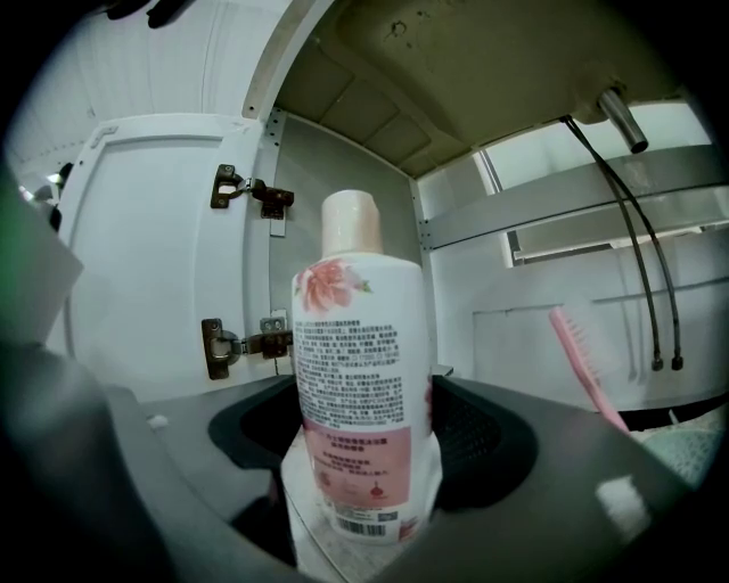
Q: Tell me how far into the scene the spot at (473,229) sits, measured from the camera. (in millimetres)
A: About 370 millimetres.
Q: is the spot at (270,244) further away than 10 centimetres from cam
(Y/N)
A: Y.
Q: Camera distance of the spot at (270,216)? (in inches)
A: Depth: 8.2 inches.
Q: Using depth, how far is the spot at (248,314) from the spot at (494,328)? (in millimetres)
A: They're about 516 millimetres apart.
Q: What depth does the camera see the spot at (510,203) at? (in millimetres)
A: 294 millimetres or so.
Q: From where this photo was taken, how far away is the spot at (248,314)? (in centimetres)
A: 18.3 centimetres or so.
